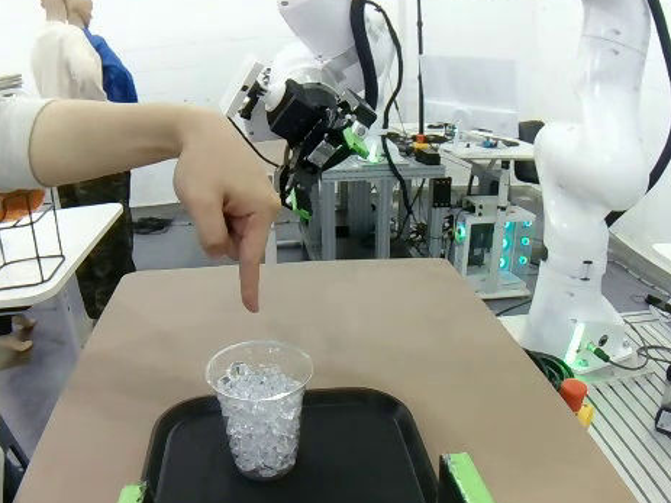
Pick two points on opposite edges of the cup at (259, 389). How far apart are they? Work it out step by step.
Actual span ≈ 12.4 cm
Endpoints: (259, 341), (259, 477)
Apparent span = 477 - 341 = 136 px
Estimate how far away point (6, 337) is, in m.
2.240
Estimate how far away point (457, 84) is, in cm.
228.2
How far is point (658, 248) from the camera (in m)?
1.086
